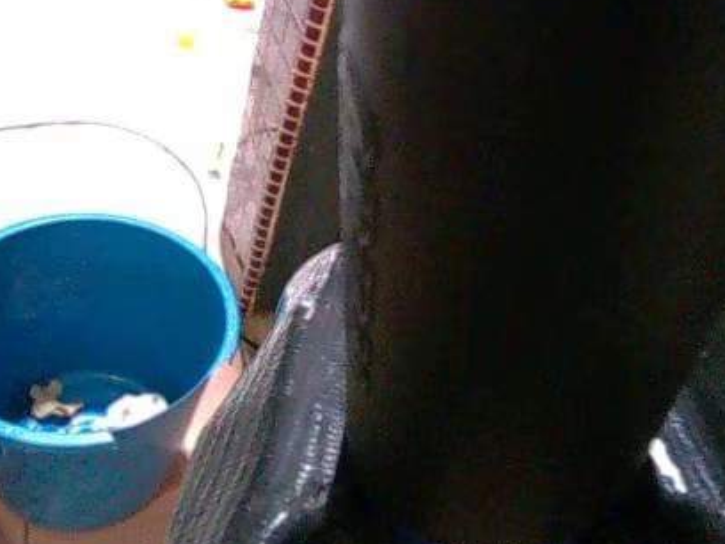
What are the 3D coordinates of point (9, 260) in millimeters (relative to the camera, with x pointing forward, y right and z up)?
(753, -361, 13)

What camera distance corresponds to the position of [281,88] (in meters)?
0.82

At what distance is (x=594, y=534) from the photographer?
0.07 meters

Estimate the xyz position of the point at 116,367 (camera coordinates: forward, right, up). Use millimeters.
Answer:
(904, -300, -114)

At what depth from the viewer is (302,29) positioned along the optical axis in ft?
2.45

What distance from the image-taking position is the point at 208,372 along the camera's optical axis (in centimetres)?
71.6

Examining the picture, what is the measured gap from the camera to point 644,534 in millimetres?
61

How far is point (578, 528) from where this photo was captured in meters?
0.07

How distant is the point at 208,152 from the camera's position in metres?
1.28

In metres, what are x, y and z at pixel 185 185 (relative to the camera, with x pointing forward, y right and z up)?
(1.210, -0.295, 0.146)

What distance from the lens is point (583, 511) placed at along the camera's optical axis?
0.06m

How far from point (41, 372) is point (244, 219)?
1.033 feet

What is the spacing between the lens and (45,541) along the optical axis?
82.1 cm
